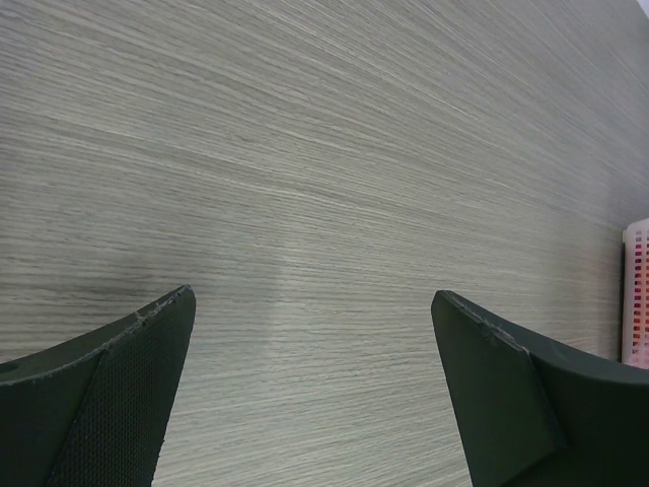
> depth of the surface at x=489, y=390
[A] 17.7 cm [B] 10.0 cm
B
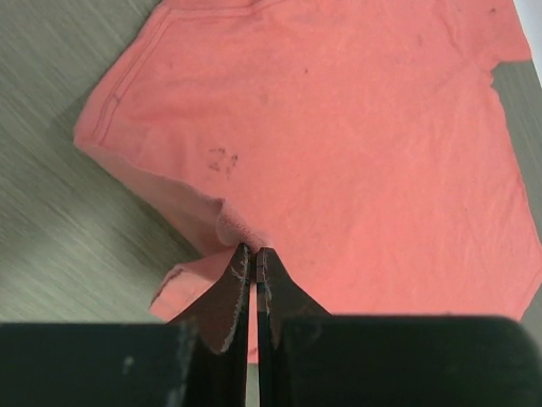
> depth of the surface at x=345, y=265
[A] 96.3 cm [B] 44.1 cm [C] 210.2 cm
B
